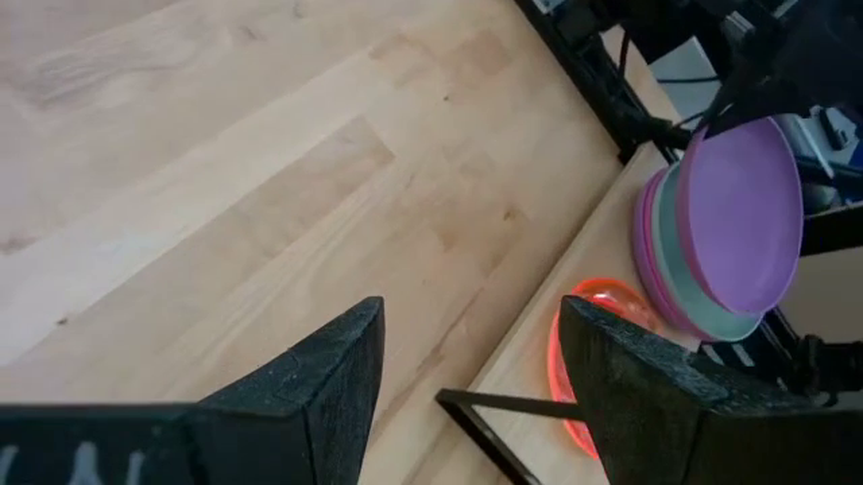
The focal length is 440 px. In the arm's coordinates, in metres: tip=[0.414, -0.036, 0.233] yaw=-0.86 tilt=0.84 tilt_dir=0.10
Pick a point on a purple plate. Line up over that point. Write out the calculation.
Purple plate: pixel (738, 209)
Spot straight below the gripper: (267, 361)
Offset right in the image ≈ 0.397 m
Offset up in the image ≈ 0.149 m
Image right, in the arm's axes = (cos(yaw), sin(yaw)) = (cos(-0.86), sin(-0.86)) = (0.652, -0.758)
Image up, in the arm's axes = (-sin(yaw), cos(yaw)) = (0.758, 0.652)
Move = offset right × image right + offset up × image up = 0.397 × (0.652, -0.758) + 0.149 × (0.758, 0.652) = (0.372, -0.204) m
New position = tip + move = (0.414, -0.036) + (0.372, -0.204) = (0.786, -0.240) m
Distance to move = √(0.372² + (-0.204)²) = 0.424 m
Lined up before the move (within 0.02 m)? 0.424 ≥ 0.02, so no
